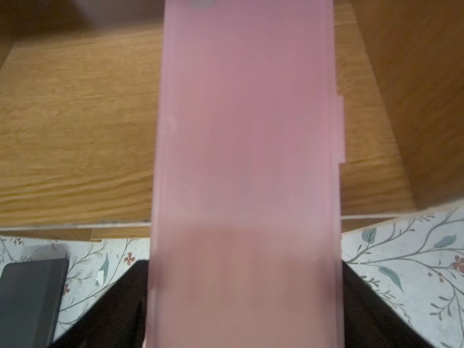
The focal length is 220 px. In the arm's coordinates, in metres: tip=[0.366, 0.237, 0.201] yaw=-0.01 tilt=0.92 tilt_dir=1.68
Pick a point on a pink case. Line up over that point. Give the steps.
Pink case: pixel (243, 126)
Where the gripper would land: (244, 274)
Offset right in the image ≈ 0.005 m
Offset up in the image ≈ 0.050 m
Image right, in the arm's axes = (cos(yaw), sin(yaw)) = (cos(-0.01), sin(-0.01)) = (1.000, -0.010)
Image up, in the arm's axes = (-sin(yaw), cos(yaw)) = (0.010, 1.000)
Move = offset right × image right + offset up × image up = 0.005 × (1.000, -0.010) + 0.050 × (0.010, 1.000) = (0.005, 0.050) m
Goal = tip + move = (0.366, 0.237) + (0.005, 0.050) = (0.371, 0.287) m
Length of the move = √(0.005² + 0.050²) = 0.050 m
Lined up to begin with (within 0.02 m)? 0.050 ≥ 0.02, so no
